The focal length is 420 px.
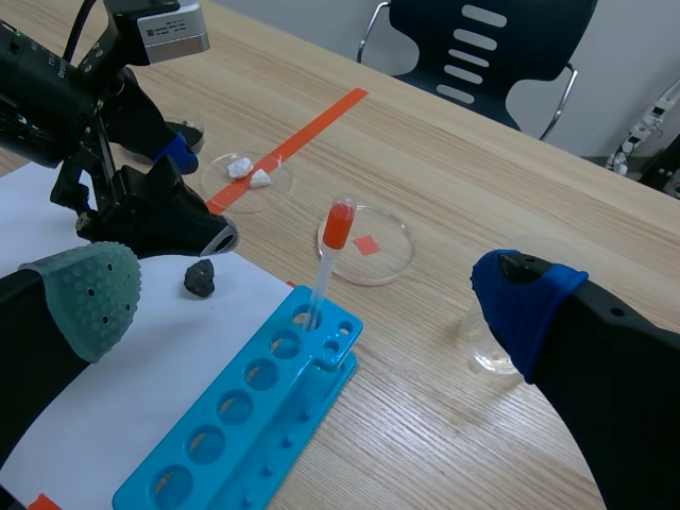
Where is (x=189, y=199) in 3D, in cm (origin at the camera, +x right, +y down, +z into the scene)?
(-8.6, -2.9, 22.6)

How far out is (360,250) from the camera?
0.387 m

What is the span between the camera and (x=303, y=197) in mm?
422

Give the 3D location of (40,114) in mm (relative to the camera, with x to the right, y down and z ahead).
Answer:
(-153, -69, 205)

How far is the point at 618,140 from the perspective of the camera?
1.702 metres

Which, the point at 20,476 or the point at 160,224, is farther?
the point at 20,476

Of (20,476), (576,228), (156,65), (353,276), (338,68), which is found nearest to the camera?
(20,476)

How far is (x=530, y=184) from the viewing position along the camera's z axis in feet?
1.589

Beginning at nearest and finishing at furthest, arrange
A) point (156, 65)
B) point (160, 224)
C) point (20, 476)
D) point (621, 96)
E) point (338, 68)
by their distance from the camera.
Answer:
1. point (160, 224)
2. point (20, 476)
3. point (156, 65)
4. point (338, 68)
5. point (621, 96)

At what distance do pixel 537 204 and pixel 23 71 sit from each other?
456 mm

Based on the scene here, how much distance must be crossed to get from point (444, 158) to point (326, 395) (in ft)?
1.055

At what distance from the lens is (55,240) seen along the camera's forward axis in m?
0.346

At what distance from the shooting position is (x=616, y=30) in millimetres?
1409

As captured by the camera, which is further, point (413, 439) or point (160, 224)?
point (413, 439)

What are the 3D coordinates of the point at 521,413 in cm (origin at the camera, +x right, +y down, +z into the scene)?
(13.1, 12.1, 31.0)

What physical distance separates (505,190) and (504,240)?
0.260ft

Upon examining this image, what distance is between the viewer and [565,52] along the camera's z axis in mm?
937

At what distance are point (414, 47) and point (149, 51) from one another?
162.5 centimetres

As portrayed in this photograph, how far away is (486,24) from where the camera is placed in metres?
0.995

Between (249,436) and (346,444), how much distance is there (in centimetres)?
9.6

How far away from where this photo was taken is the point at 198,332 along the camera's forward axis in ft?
1.031

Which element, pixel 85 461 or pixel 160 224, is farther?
pixel 85 461

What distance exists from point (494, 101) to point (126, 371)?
1.137m
